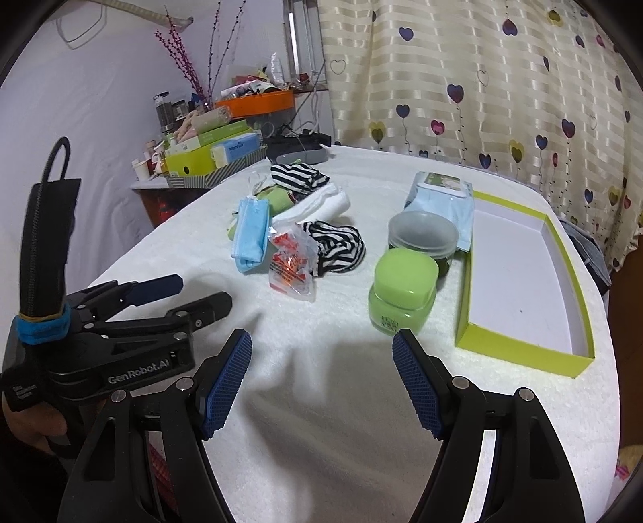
### Work out whether the empty green-walled box at (x=519, y=357) or the black-and-white striped sock at (x=298, y=176) is the more distant one.
Between the black-and-white striped sock at (x=298, y=176) and the empty green-walled box at (x=519, y=357), the one that lies farther from the camera is the black-and-white striped sock.

### Work out whether the spot at pixel (x=377, y=210) or the green jar at (x=402, y=293) is the more distant one.
Between the green jar at (x=402, y=293) and the spot at pixel (x=377, y=210), the one that lies farther from the camera is the spot at pixel (x=377, y=210).

### Work out whether the spot at pixel (x=494, y=260) or the spot at pixel (x=482, y=119) is the more distant one.
Between the spot at pixel (x=482, y=119) and the spot at pixel (x=494, y=260), the one that lies farther from the camera is the spot at pixel (x=482, y=119).

### Work out whether the spot at pixel (x=434, y=326) or the spot at pixel (x=332, y=60) is the more distant one.
Between the spot at pixel (x=332, y=60) and the spot at pixel (x=434, y=326), the one that lies farther from the camera is the spot at pixel (x=332, y=60).

